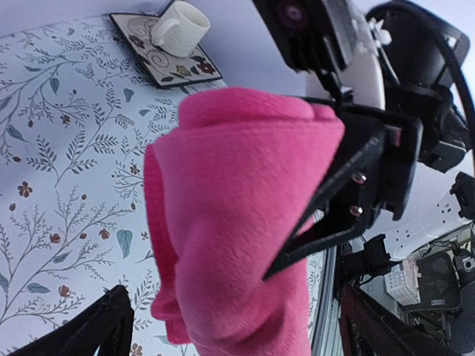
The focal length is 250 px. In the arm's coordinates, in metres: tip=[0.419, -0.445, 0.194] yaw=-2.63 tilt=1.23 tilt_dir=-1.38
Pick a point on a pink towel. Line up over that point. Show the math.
Pink towel: pixel (233, 177)
Going straight down, the gripper lands at: (236, 302)
Gap right in the picture ≈ -0.035 m
Gap up in the picture ≈ 0.023 m
Picture right, in the arm's axes = (cos(yaw), sin(yaw)) = (cos(-2.63), sin(-2.63)) = (-0.872, -0.490)
Picture up, in the arm's axes = (-sin(yaw), cos(yaw)) = (0.490, -0.872)
Move = gap right * picture right + gap up * picture up = -0.035 * (-0.872, -0.490) + 0.023 * (0.490, -0.872) = (0.042, -0.003) m
Goal = tip + move = (0.419, -0.445) + (0.042, -0.003) = (0.461, -0.448) m
Distance to move = sqrt(0.042^2 + (-0.003)^2) = 0.042 m
Lined up already (within 0.02 m)? 0.042 >= 0.02, so no
